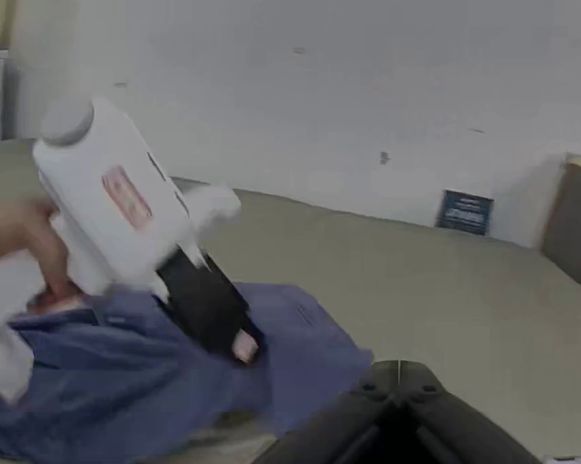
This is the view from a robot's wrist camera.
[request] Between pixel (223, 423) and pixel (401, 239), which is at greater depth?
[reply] pixel (401, 239)
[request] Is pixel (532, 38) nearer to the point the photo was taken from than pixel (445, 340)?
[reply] no
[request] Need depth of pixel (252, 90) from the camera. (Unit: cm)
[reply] 117.3 centimeters
